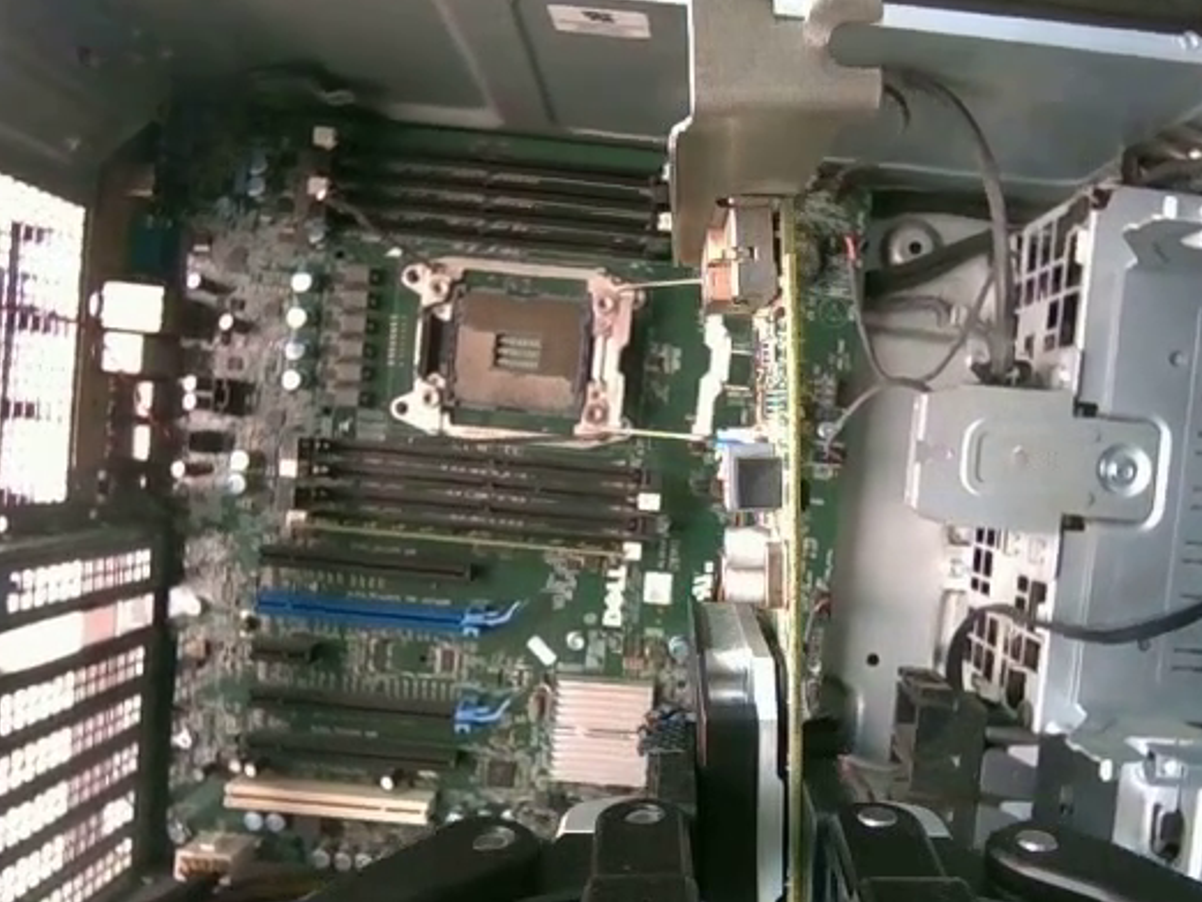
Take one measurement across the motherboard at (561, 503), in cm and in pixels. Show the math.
True size ~ 28.5 cm
Opposite edges: (173, 484), (836, 518)
Size in pixels = sqrt((836 - 173)**2 + (518 - 484)**2) = 664 px
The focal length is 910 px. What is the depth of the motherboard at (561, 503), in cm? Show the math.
Distance from the camera = focal length * true size / size in pixels = 910 * 28.5 / 664 = 39.1 cm
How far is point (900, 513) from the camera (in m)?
0.410
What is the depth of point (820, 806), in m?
0.119
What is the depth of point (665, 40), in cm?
28.6
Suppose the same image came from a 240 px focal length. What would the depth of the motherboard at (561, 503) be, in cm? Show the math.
Distance from the camera = focal length * true size / size in pixels = 240 * 28.5 / 664 = 10.3 cm
